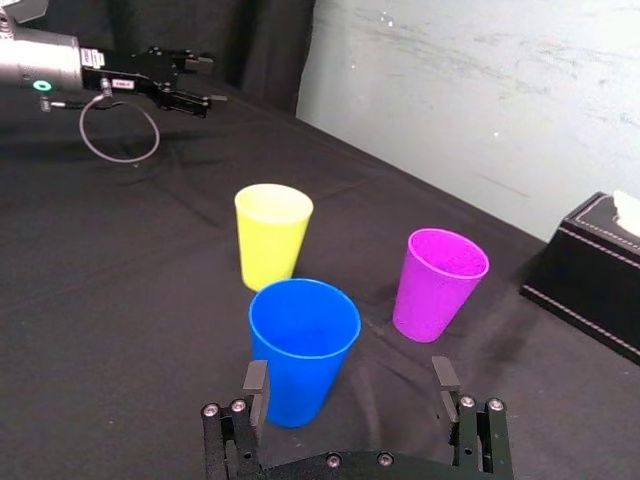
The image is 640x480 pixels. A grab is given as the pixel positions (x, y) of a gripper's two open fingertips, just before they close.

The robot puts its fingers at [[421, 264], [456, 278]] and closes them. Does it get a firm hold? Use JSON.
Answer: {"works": false, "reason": "too_narrow"}

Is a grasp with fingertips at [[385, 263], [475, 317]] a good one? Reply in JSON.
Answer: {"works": true}

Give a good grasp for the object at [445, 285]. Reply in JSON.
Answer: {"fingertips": [[388, 260], [487, 302]]}

